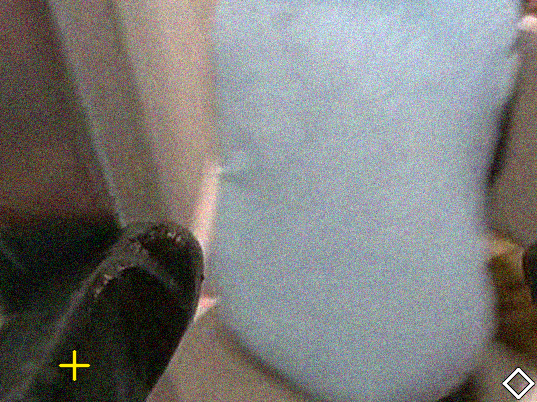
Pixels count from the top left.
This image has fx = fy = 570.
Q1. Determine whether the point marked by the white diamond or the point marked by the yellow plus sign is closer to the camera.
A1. The point marked by the yellow plus sign

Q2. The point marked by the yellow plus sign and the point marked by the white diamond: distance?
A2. 56.3 centimetres

